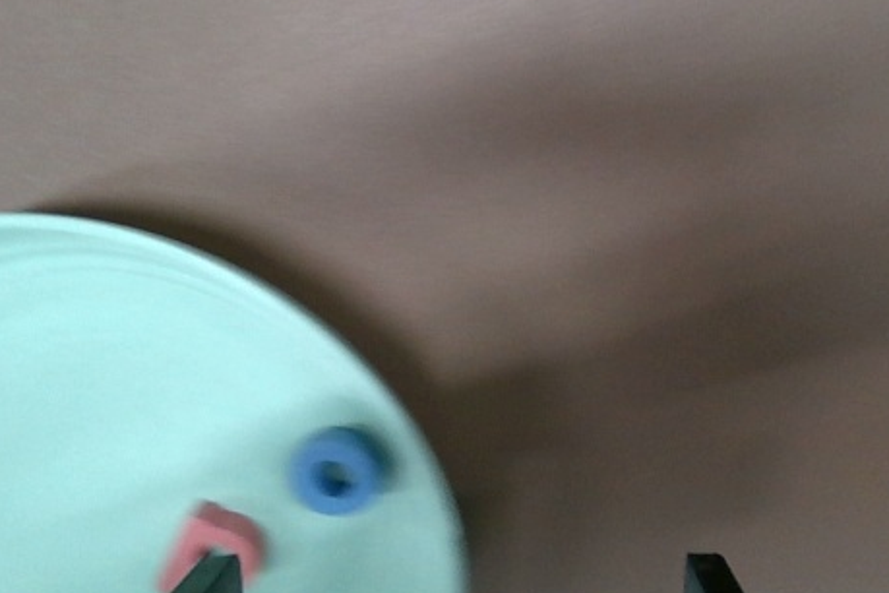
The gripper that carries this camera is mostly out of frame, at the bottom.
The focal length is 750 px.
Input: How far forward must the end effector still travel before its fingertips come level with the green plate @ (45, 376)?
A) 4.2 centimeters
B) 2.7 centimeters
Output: A)
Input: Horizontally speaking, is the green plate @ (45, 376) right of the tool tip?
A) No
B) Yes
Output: A)
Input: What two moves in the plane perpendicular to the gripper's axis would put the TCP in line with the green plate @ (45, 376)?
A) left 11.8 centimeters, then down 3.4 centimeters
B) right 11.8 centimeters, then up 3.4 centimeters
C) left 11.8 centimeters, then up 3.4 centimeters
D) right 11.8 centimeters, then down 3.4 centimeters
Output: C)
